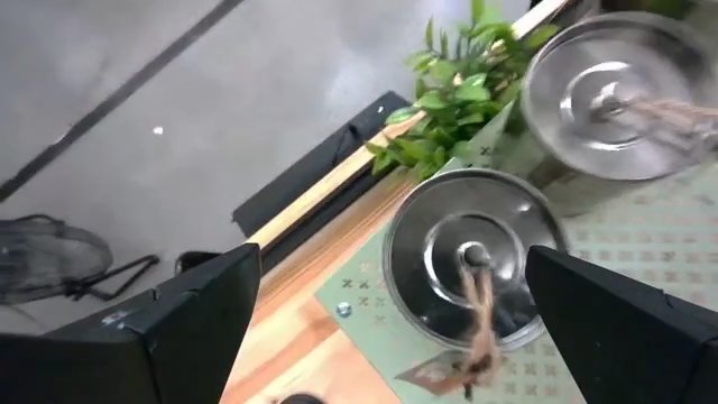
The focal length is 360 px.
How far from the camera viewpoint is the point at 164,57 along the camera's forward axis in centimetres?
151.1

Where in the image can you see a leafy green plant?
(450, 101)

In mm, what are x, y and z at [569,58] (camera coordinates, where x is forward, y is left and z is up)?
(154, -89, 63)

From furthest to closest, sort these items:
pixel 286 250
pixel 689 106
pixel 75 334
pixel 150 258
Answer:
pixel 150 258 > pixel 286 250 > pixel 689 106 > pixel 75 334

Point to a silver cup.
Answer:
(471,264)

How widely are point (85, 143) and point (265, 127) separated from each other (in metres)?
0.80

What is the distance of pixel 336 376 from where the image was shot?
14.60 inches

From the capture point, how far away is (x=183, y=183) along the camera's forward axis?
1.38 meters

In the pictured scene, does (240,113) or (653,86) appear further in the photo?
(240,113)

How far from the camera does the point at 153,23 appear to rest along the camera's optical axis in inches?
61.03

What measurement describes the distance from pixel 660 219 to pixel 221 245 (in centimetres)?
124.6

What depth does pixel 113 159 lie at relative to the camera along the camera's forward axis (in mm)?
1454

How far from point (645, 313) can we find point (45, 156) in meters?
2.03

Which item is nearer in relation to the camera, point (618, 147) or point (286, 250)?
point (618, 147)

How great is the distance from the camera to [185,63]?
1483mm

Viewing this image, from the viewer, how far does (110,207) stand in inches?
55.73

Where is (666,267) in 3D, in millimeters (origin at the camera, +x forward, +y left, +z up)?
(335, -284, -57)

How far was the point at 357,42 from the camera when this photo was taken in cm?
135.8

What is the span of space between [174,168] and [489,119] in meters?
1.40
